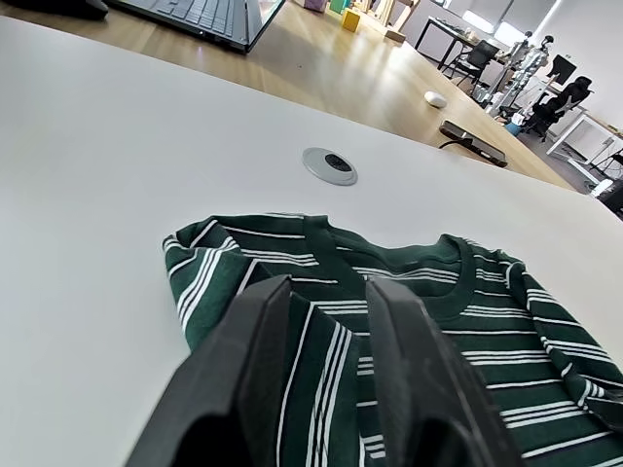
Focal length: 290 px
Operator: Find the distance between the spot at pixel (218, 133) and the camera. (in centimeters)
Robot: The spot at pixel (218, 133) sits about 26.1 cm away.
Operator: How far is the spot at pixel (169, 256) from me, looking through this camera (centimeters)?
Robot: Its depth is about 15.7 cm.
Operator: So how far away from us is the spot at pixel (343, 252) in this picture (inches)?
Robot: Roughly 8.3 in.
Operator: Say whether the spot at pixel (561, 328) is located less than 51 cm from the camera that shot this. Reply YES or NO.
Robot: YES
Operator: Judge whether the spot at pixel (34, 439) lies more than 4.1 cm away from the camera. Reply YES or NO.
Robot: YES
